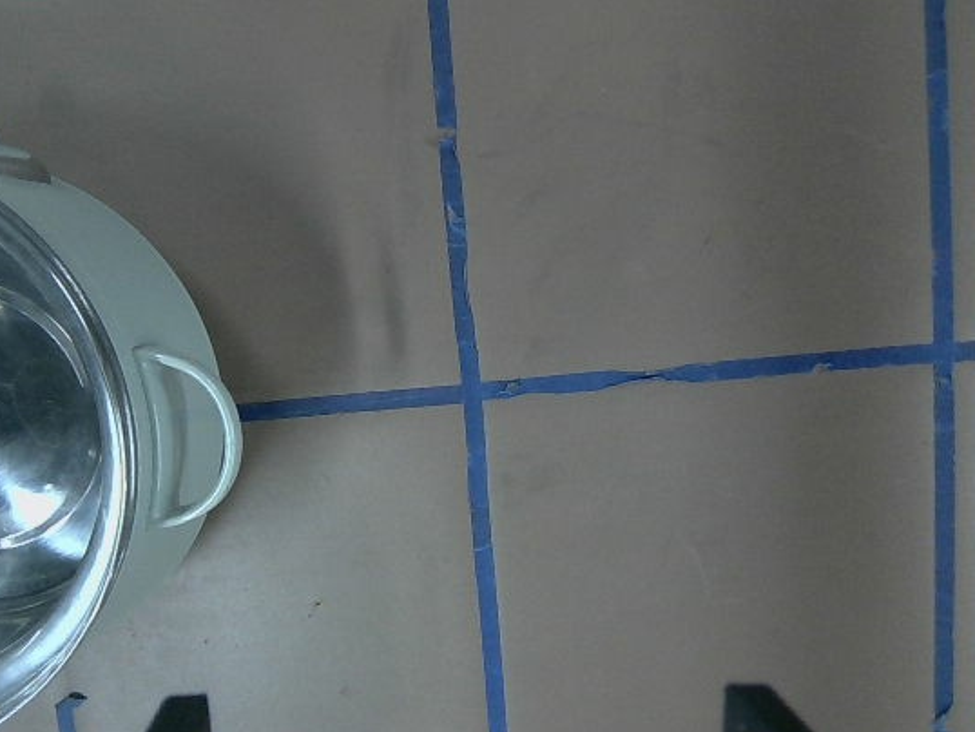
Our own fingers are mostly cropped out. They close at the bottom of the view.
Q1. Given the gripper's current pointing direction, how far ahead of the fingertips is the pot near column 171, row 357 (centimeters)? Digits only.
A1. 17.6

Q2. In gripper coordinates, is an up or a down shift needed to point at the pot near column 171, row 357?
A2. up

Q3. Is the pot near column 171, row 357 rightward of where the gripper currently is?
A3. No.

